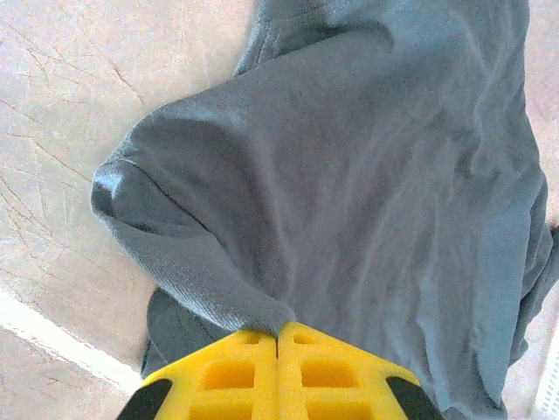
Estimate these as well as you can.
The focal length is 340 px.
[request] Between the t-shirt at [367, 192] and the surface at [307, 92], which is further from where the shot was taken?
[reply] The t-shirt at [367, 192]
[request] Is the surface at [48, 382] nearer than 0.08 m to the camera or not?
[reply] No
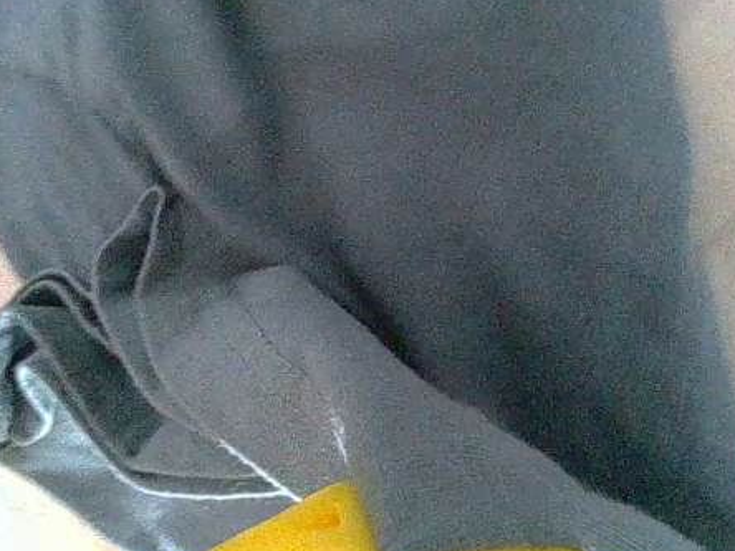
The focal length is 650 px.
[request] Is the cloth at [434, 209] nearer than 0.25 m to the camera or not?
[reply] Yes
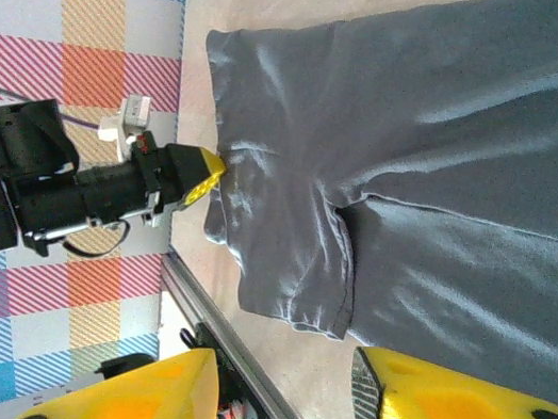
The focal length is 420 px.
[request] Is the t-shirt at [454, 167] nearer than 0.41 m to the camera or not?
[reply] Yes
